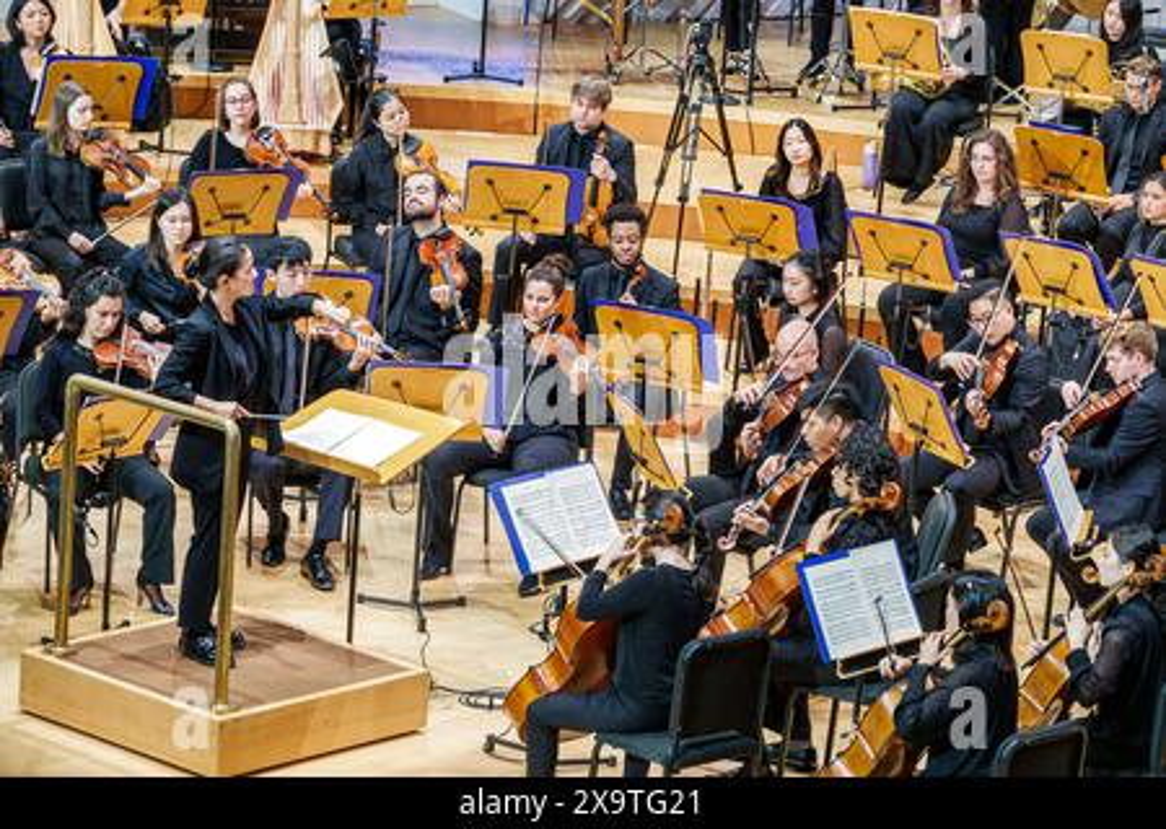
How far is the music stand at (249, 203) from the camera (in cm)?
1602.6
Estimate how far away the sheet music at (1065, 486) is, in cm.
1292.1
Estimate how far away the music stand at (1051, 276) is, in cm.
1537.8
